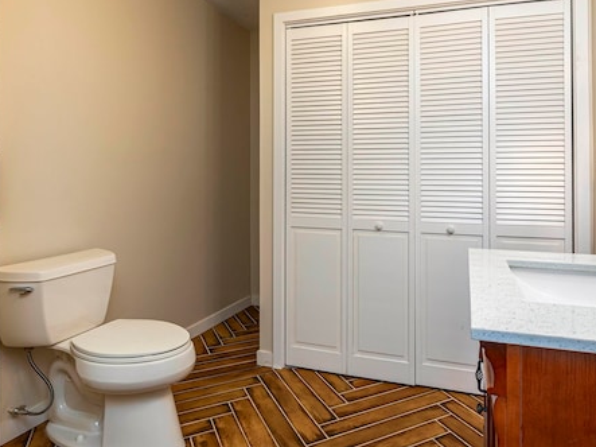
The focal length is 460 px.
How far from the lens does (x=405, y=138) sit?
2483 millimetres

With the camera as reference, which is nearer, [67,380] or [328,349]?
[67,380]

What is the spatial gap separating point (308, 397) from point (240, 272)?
68.3 inches

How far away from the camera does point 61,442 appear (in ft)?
6.17

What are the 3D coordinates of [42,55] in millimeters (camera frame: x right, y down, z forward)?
(-1117, -729, 2042)

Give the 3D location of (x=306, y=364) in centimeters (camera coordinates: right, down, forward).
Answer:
(5, 83, 269)

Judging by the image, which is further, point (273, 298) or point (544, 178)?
point (273, 298)

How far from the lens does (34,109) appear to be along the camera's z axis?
2.00m

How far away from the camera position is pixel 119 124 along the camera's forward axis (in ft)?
8.24

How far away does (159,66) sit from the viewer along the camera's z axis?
283cm

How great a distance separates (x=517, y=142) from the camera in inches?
90.5

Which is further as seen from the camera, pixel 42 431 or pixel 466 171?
pixel 466 171

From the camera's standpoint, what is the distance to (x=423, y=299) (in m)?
2.46

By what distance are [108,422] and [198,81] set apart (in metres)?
2.29

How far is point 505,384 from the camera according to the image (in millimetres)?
762

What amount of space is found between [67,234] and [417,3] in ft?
6.82

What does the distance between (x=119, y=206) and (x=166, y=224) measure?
0.45 meters

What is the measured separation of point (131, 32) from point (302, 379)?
214 cm

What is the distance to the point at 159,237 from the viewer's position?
286cm

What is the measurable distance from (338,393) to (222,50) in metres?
2.61

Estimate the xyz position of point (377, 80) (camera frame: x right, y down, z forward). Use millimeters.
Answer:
(427, -769, 2533)
